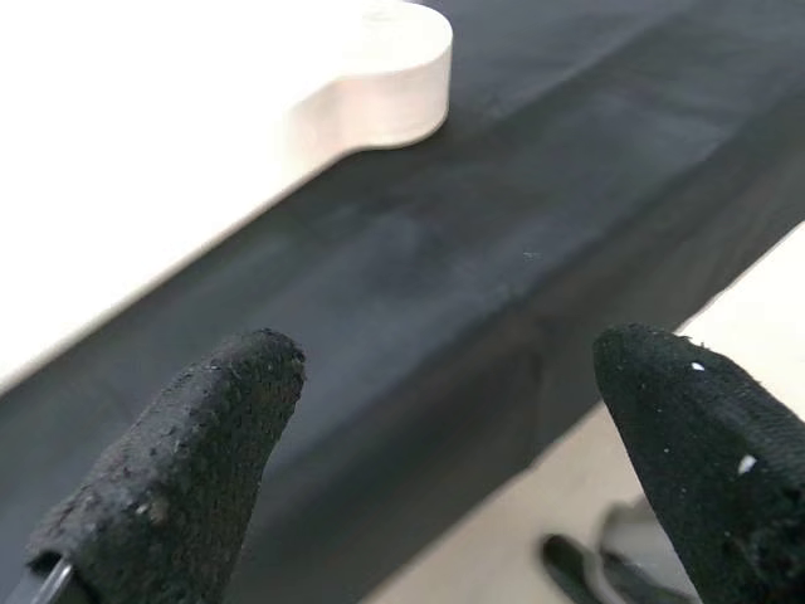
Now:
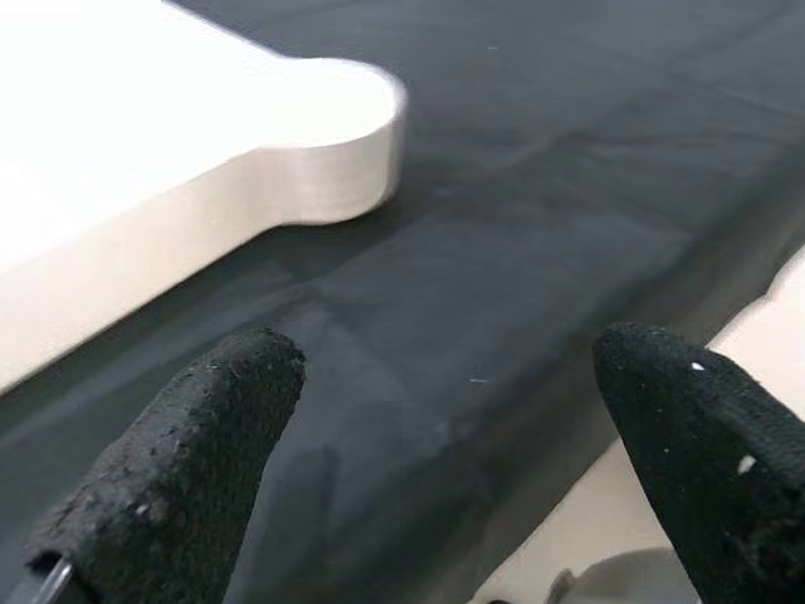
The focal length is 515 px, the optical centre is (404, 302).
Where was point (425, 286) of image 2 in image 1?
[482, 190]
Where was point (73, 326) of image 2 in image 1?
[209, 231]
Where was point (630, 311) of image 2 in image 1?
[669, 200]
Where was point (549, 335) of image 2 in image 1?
[592, 222]
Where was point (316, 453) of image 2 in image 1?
[400, 316]
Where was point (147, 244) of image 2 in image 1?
[259, 164]
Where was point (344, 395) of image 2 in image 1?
[419, 274]
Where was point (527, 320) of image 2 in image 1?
[572, 211]
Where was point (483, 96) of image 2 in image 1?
[531, 26]
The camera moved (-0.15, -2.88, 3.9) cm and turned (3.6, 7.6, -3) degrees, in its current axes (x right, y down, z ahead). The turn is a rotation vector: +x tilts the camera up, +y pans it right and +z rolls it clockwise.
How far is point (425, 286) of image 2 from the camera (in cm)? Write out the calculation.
Match in image 1: (482, 190)
Lens distortion: small
Corrected for the turn = (482, 190) rotated by (-3.6, -7.6, 3) degrees = (417, 227)
Shift in y = 227 − 286 = -59 px
Pixels from centre = 227 − 302 = -75 px
Depth = (focal length × move down − pixels from centre × move ahead) ÷ shift = (515 × (-2.88) − (-75) × 3.9) ÷ (-59) = (-1483.2 − (-292.5)) ÷ (-59) = -1190.7 ÷ (-59) = 20.2 cm
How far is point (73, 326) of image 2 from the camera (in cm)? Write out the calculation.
Match in image 1: (209, 231)
Lens distortion: small
Corrected for the turn = (209, 231) rotated by (-3.6, -7.6, 3) degrees = (132, 248)
Shift in y = 248 − 326 = -78 px
Pixels from centre = 248 − 302 = -54 px
Depth = (focal length × move down − pixels from centre × move ahead) ÷ shift = (515 × (-2.88) − (-54) × 3.9) ÷ (-78) = (-1483.2 − (-210.6)) ÷ (-78) = -1272.6 ÷ (-78) = 16.3 cm
